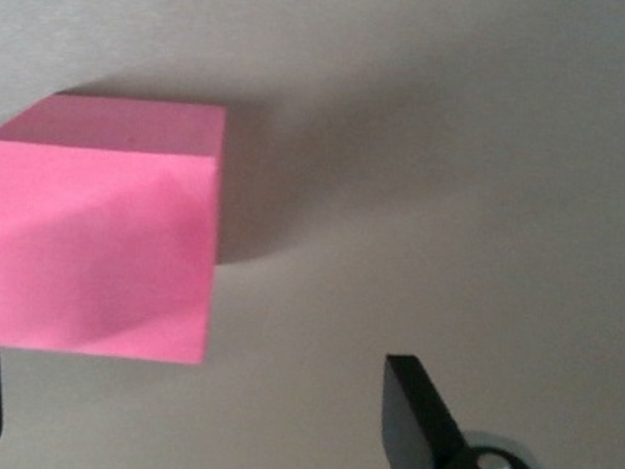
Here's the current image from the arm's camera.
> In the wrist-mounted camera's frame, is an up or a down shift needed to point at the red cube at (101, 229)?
up
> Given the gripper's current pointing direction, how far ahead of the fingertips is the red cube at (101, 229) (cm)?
0.8
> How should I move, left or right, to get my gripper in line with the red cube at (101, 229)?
left
